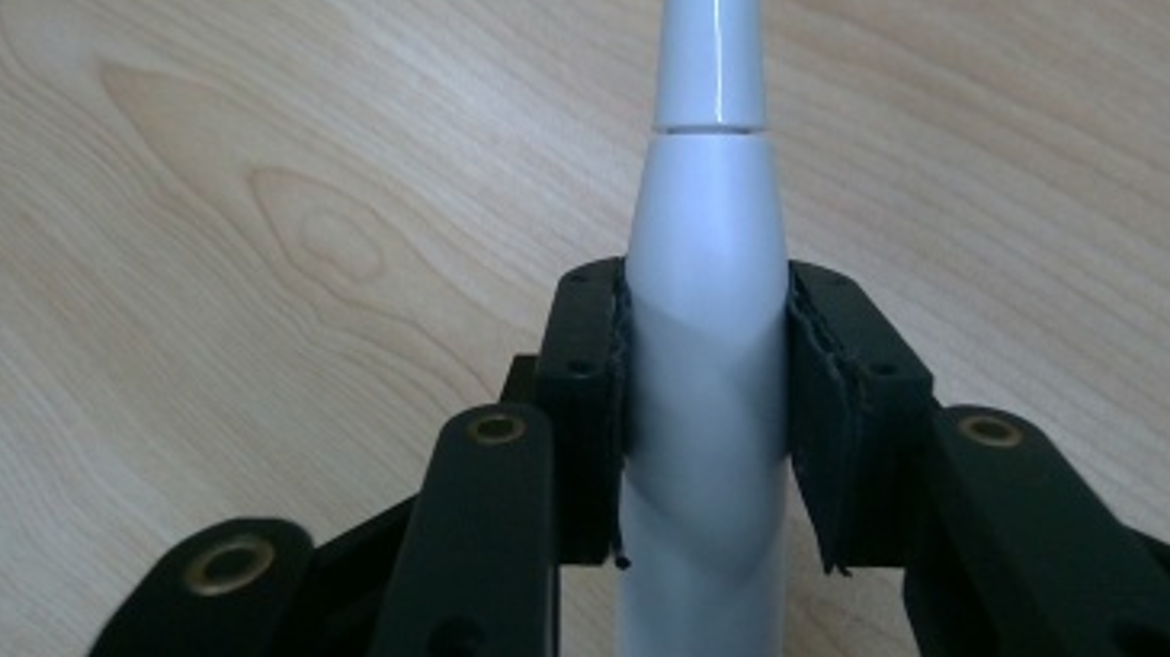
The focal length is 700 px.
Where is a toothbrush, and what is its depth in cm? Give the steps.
Position in the image: (703, 491)
Opposite edges: (626, 271), (787, 273)
Apparent size = √((787 − 626)² + (273 − 271)²) = 161 px
Real size ≈ 2.1 cm
Depth = focal length × real size / apparent size = 700 × 2.1 / 161 = 9.1 cm
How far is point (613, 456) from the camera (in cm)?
7.7
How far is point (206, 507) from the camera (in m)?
0.157
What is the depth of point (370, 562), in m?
0.065
